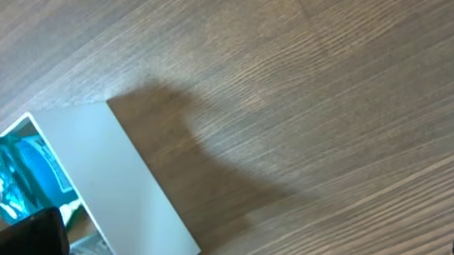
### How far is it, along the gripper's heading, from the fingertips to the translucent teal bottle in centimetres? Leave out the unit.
17

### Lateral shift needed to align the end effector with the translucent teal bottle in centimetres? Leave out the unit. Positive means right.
-19

